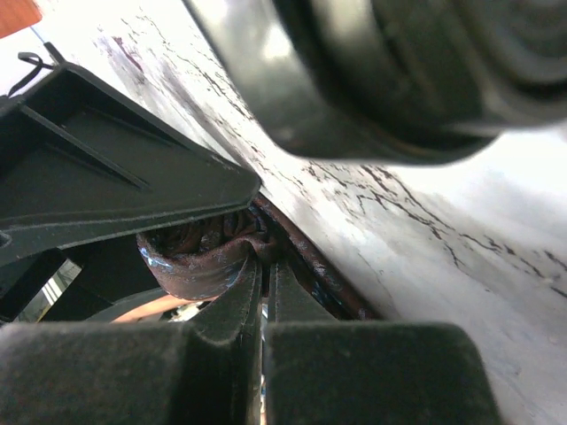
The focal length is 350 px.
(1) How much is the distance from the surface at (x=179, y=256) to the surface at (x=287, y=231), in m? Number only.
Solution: 0.041
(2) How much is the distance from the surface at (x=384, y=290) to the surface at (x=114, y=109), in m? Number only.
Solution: 0.113
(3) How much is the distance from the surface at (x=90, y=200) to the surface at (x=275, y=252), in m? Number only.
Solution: 0.064
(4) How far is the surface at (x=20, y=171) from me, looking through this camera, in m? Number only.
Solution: 0.117
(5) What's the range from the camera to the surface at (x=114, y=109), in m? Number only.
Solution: 0.127
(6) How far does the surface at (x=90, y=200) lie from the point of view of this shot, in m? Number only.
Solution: 0.113
